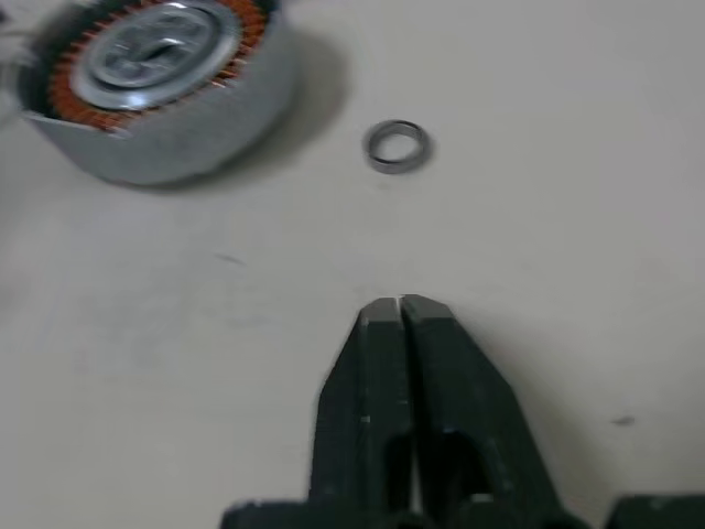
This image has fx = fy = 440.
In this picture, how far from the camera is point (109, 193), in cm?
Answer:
16.0
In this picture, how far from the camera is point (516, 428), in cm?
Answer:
6.2
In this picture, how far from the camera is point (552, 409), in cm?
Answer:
9.5
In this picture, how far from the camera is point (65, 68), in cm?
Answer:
15.9
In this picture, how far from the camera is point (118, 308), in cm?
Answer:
13.3
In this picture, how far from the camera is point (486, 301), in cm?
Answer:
11.1
